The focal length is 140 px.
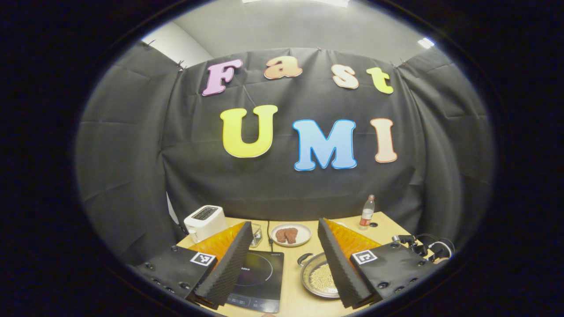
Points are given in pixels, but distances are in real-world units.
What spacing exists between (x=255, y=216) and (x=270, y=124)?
2.198 ft

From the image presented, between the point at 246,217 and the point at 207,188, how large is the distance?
34.5 cm

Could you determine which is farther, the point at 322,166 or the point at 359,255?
the point at 322,166

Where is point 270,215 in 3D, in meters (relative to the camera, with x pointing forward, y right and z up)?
(0.848, -0.070, -0.405)

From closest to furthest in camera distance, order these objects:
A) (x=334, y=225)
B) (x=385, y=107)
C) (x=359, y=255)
1. (x=359, y=255)
2. (x=334, y=225)
3. (x=385, y=107)

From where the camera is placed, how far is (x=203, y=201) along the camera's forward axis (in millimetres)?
852

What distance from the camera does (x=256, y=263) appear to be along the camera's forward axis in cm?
39.7

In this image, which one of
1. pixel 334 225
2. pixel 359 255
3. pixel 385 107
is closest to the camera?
pixel 359 255

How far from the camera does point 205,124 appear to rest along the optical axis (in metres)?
0.803

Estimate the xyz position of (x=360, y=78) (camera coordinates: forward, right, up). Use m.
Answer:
(0.711, 0.555, 0.658)

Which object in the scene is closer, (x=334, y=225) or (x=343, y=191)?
(x=334, y=225)

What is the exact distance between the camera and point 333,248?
0.084 meters

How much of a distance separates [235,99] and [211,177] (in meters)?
0.591

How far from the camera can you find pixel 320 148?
785mm

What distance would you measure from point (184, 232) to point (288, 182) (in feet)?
3.600

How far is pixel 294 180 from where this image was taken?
806 mm

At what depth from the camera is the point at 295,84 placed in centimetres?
76.1

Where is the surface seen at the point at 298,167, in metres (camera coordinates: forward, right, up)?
(0.800, 0.099, -0.045)

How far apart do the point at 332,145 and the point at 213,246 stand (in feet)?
2.625

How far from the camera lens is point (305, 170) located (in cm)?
79.9

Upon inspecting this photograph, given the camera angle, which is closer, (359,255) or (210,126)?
(359,255)

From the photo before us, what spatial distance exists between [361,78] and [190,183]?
58.17 inches

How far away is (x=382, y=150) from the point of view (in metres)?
0.757
